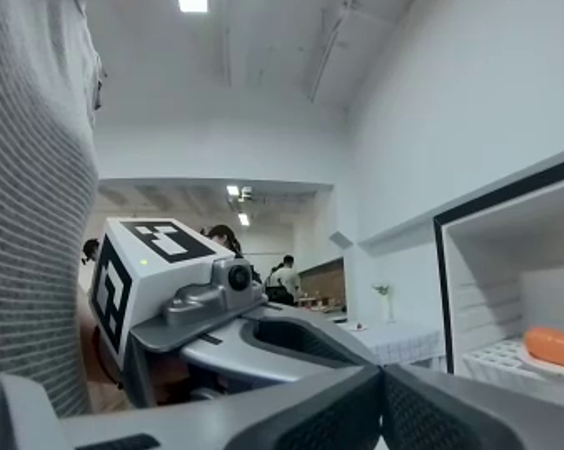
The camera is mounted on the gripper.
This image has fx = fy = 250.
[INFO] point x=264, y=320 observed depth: 158 mm
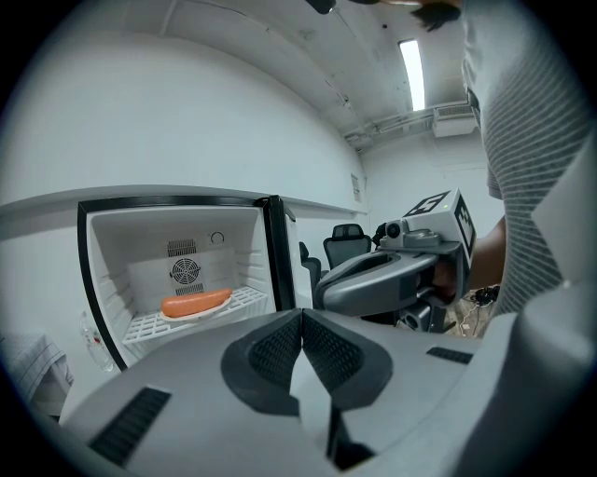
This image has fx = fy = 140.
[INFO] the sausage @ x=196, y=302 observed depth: 261 mm
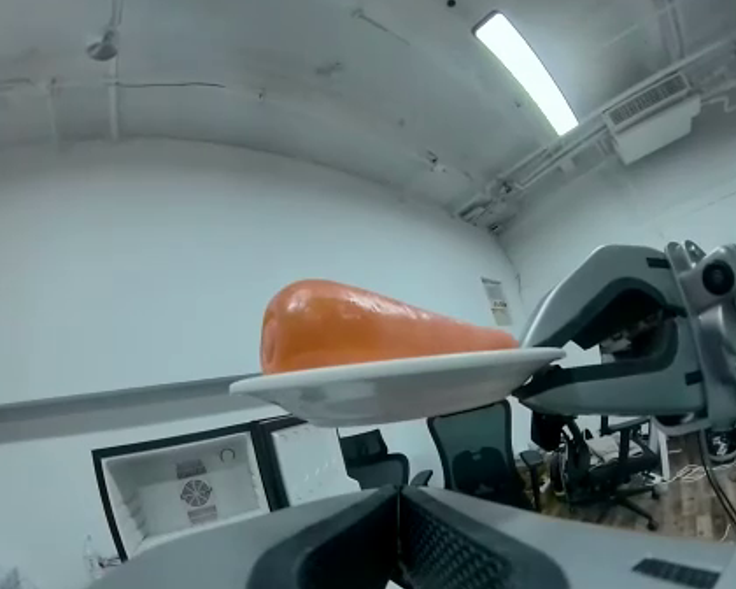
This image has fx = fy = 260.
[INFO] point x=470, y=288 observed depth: 2369 mm
